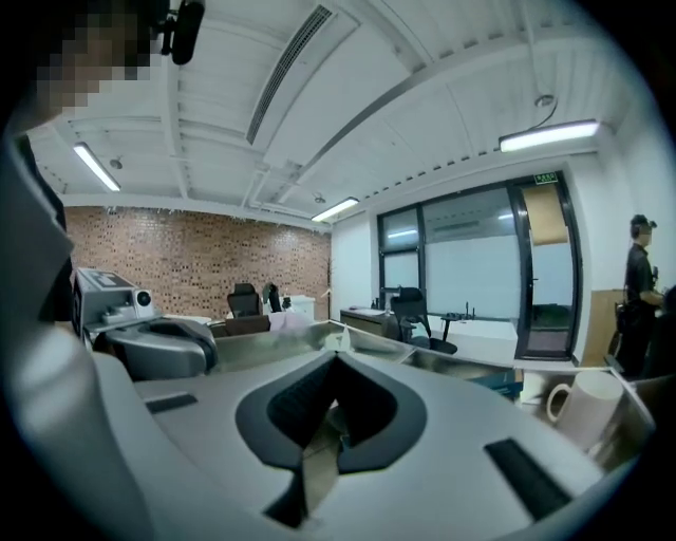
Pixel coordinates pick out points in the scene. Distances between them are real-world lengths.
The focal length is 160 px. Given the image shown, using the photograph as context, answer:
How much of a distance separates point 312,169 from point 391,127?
1.135m

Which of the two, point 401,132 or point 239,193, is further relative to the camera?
point 239,193

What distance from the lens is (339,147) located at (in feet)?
5.141

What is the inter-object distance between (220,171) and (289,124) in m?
1.562

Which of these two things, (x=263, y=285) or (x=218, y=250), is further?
(x=263, y=285)

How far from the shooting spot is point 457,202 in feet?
7.337

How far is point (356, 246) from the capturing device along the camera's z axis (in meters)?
3.715

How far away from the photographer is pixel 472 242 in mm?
2096

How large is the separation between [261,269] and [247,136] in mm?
2640

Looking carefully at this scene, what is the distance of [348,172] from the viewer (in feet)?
7.648

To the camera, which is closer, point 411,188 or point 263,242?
point 411,188

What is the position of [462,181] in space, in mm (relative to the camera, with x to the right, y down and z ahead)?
(1996, -1423, 1988)

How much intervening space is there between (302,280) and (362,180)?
8.661 feet

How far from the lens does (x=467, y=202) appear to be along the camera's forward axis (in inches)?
83.25

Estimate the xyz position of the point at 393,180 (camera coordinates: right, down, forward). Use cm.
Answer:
(97.3, -156.6, 249.6)

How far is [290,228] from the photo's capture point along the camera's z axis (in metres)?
3.746

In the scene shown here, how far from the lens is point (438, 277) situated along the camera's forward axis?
8.272 feet

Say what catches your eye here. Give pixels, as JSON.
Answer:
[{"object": "mug", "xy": [586, 408]}]
